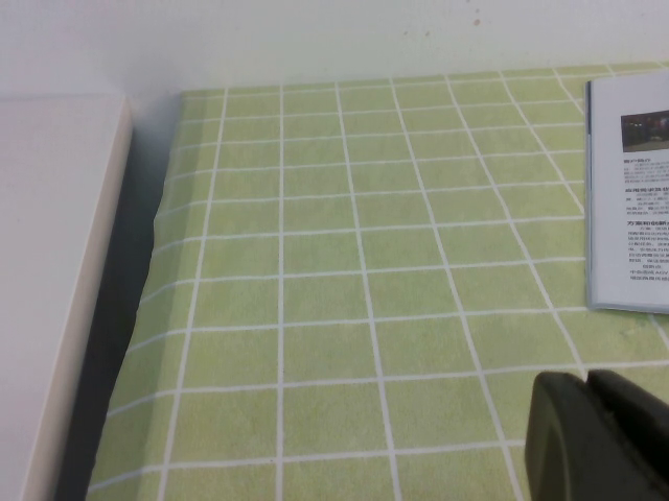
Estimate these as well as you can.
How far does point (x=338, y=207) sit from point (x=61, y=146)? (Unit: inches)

9.1 in

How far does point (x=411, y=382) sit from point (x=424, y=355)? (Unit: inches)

0.7 in

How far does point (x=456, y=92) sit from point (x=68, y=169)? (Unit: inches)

12.6 in

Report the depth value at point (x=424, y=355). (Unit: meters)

0.320 m

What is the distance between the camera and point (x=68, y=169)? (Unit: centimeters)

46.7 cm

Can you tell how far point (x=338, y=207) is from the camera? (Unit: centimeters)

42.2 cm

